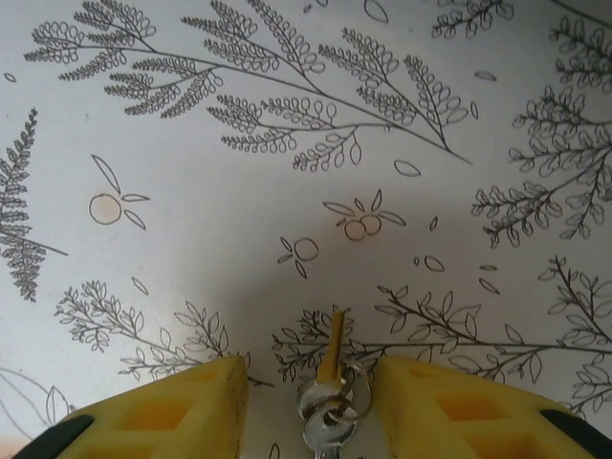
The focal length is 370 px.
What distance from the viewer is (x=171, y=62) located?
0.296ft

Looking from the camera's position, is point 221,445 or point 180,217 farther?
point 180,217

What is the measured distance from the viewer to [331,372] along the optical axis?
0.090 metres

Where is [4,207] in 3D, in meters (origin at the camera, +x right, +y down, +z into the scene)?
(-0.080, -0.006, 0.096)

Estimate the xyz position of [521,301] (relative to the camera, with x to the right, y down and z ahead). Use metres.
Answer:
(0.051, 0.017, 0.088)

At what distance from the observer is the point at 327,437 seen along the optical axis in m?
0.089

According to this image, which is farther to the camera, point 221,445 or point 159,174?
point 159,174

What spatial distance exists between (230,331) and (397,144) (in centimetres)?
6.1

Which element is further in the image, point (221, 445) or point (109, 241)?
point (109, 241)

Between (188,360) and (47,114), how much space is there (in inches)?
2.85

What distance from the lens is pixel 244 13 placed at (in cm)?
8.8

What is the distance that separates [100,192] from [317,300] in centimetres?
6.1

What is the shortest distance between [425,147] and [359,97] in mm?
19

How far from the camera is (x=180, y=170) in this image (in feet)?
0.302

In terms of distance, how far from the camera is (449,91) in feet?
0.281

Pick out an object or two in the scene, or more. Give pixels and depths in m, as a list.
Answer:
- table [191,143]: 0.091 m
- key [332,360]: 0.091 m

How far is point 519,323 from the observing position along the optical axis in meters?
0.089

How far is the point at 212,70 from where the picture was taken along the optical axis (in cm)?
9.0
